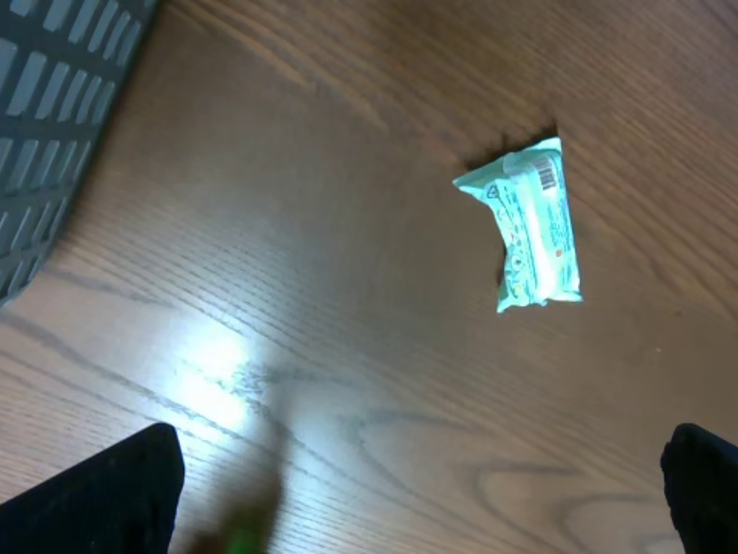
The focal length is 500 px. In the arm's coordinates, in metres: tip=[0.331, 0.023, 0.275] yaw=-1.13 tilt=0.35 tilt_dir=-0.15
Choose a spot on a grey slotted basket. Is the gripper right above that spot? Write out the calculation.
Grey slotted basket: at (26, 59)
Where the gripper would land: (341, 258)
Error right in the image ≈ -0.126 m
Error up in the image ≈ 0.099 m
Image right, in the arm's axes = (cos(yaw), sin(yaw)) = (cos(-1.13), sin(-1.13)) = (0.427, -0.904)
Image up, in the arm's axes = (-sin(yaw), cos(yaw)) = (0.904, 0.427)
Move = error right × image right + error up × image up = -0.126 × (0.427, -0.904) + 0.099 × (0.904, 0.427) = (0.036, 0.156) m
Target = tip + move = (0.331, 0.023) + (0.036, 0.156) = (0.367, 0.179) m
Length of the move = √(0.036² + 0.156²) = 0.160 m
Lined up (within 0.02 m)? 0.160 ≥ 0.02, so no
